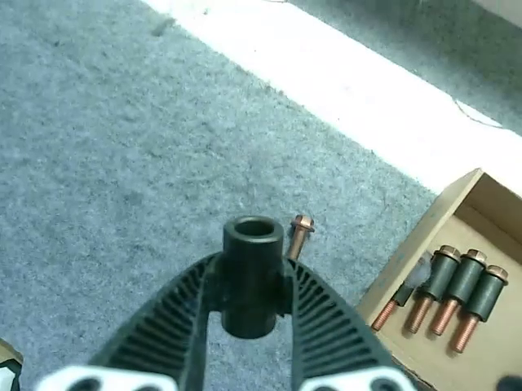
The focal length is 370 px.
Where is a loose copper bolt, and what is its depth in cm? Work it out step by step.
Location: (300, 234)
Endpoints: (288, 250), (308, 216)
Apparent size = √((308 - 288)² + (250 - 216)²) = 39 px
Actual size ≈ 3.2 cm
Depth = focal length · actual size / apparent size = 370 · 3.2 / 39 = 30.4 cm
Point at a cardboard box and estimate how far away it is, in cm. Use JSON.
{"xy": [453, 204], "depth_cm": 26.7}
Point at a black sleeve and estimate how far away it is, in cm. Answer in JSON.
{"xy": [252, 245], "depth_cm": 10.4}
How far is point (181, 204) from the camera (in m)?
0.307
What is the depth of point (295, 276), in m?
0.112
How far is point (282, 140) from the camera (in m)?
0.331
